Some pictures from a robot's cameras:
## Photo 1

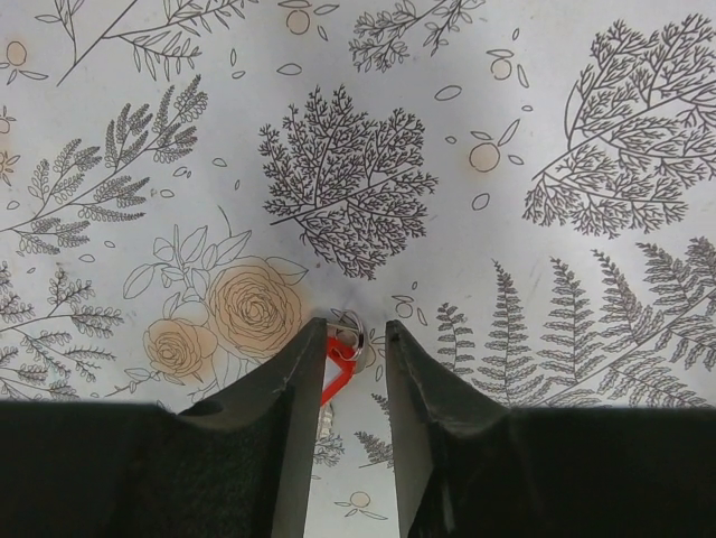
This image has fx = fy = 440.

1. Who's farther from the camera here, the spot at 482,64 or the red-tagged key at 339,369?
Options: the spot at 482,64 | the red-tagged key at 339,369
the red-tagged key at 339,369
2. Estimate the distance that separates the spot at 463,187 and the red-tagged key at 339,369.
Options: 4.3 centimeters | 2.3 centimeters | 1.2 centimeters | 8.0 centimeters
8.0 centimeters
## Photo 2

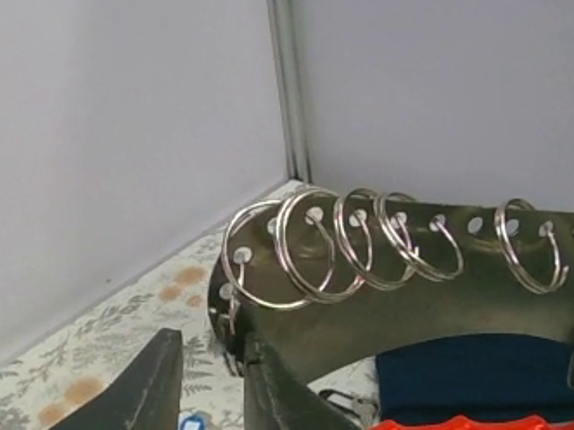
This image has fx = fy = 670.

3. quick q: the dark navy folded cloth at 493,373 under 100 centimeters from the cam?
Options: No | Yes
Yes
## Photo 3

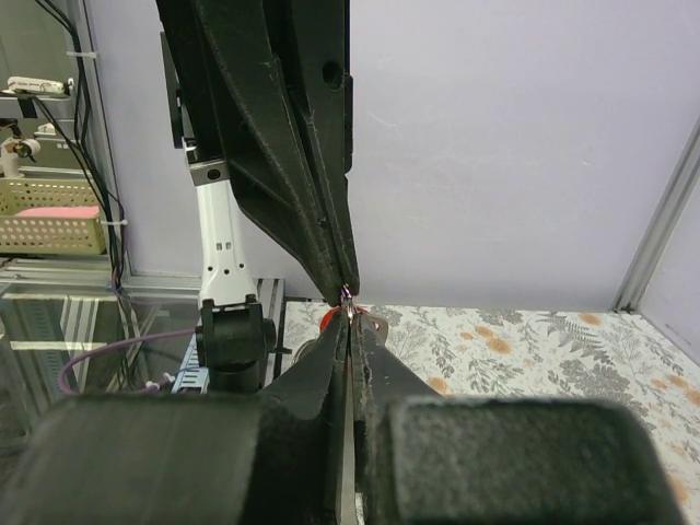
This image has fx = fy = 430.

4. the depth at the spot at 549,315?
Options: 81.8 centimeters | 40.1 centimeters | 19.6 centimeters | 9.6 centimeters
81.8 centimeters
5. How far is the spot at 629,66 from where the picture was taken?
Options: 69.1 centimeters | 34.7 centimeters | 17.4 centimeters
69.1 centimeters
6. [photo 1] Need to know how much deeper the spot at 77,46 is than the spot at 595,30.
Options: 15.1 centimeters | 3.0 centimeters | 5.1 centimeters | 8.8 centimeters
3.0 centimeters
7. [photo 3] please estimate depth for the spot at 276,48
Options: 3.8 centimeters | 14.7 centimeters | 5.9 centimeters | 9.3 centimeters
14.7 centimeters
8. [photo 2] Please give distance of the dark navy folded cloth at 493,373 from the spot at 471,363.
2.2 centimeters
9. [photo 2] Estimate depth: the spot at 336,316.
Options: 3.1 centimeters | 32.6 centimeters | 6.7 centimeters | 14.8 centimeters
14.8 centimeters
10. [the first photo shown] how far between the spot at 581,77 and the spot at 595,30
1.2 centimeters
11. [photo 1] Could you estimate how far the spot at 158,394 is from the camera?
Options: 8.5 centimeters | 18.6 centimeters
18.6 centimeters
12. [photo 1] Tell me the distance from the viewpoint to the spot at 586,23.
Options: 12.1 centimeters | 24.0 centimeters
12.1 centimeters
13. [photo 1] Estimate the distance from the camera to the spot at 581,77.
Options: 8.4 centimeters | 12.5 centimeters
12.5 centimeters
